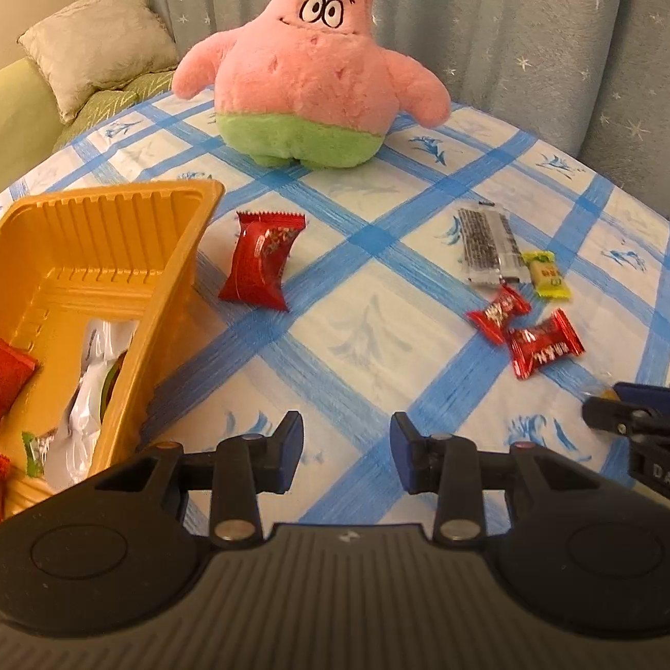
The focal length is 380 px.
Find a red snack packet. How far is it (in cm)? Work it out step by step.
Location: (268, 233)
Edge pixels: (253, 304), (272, 212)
Span in pixels = sqrt((272 - 253)^2 + (304 - 212)^2) = 94 px
Actual span: about 6.1 cm
Distance from the camera = focal length * actual span / span in pixels = 380 * 6.1 / 94 = 24.7 cm
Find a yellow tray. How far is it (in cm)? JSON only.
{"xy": [67, 259], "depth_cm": 25.8}
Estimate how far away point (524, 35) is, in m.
0.331
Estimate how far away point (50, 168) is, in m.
0.371
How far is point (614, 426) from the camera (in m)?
0.170
